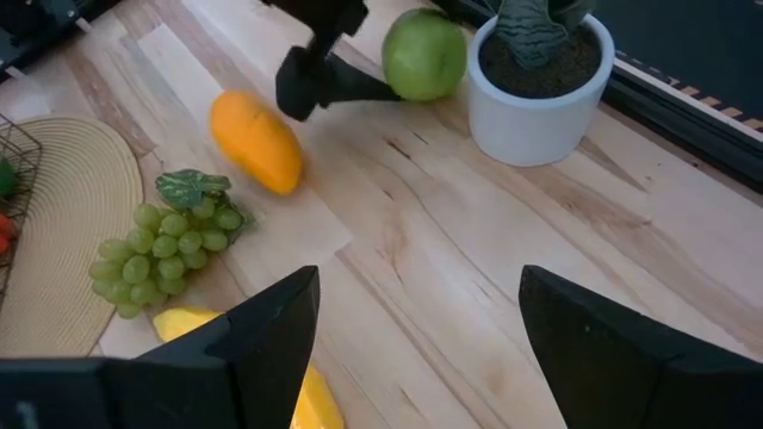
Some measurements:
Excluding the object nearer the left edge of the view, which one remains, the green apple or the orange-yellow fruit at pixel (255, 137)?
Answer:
the green apple
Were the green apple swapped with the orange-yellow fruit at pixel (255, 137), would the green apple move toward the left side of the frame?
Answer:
yes
